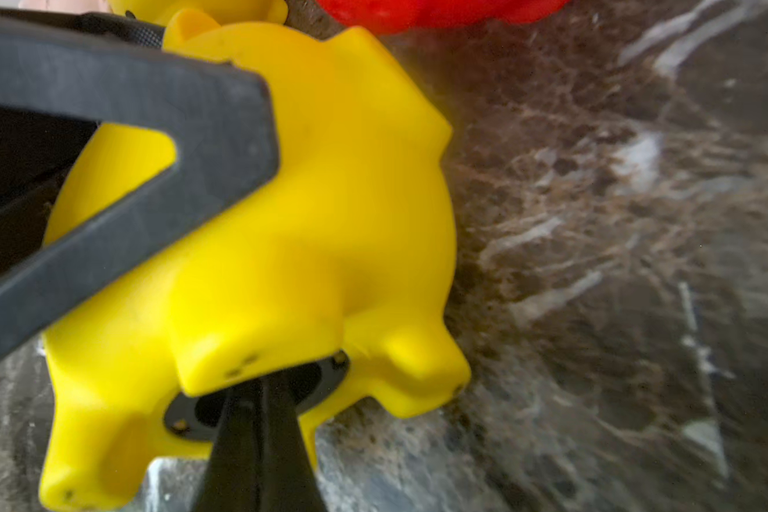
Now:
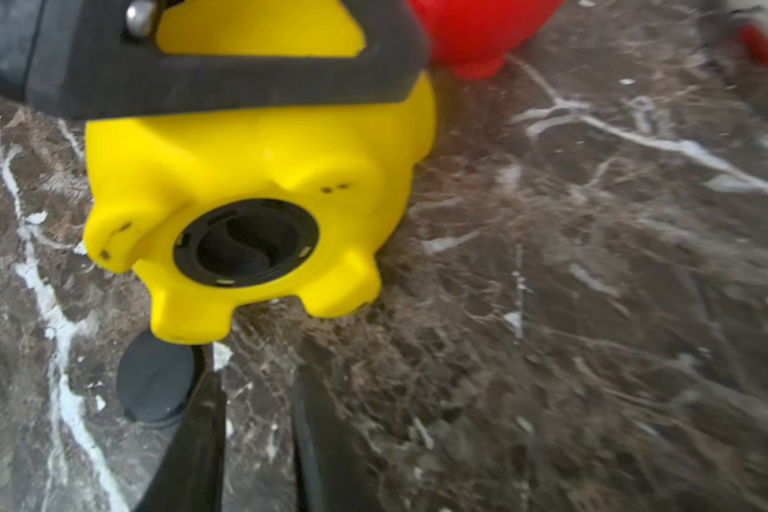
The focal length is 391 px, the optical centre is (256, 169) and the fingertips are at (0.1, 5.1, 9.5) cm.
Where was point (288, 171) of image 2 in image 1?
[183, 361]
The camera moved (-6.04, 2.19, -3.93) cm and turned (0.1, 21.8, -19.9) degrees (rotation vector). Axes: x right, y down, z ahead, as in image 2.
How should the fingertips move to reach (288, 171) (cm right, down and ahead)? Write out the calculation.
Same point in image 1: (183, 361)
Lens distortion: small
Corrected for the turn = (183, 361) rotated by (-0.1, -21.8, 19.9) degrees = (-69, 328)
Disparity in x = -69 - 288 = -357 px
Pixels from centre = -69 - 256 = -325 px
Depth = (focal length * move right - pixels from centre * move ahead) / disparity = (391 * (-6.04) - (-325) * (-3.93)) / (-357) = (-2361.64 - 1277.25) / (-357) = -3638.89 / (-357) = 10.2 cm
Right of the camera = (x - centre x) * depth / focal length = (288 - 256) * 10.2 / 391 = 0.8 cm
Down from the camera = (y - centre y) * depth / focal length = (171 - 169) * 10.2 / 391 = 0.1 cm
From the fingertips = (right, down, depth) - fingertips = (0.8, 0.1, 10.2) - (0.1, 5.1, 9.5) = (0.7, -5.0, 0.7) cm
Would the fingertips close on that exact spot? no
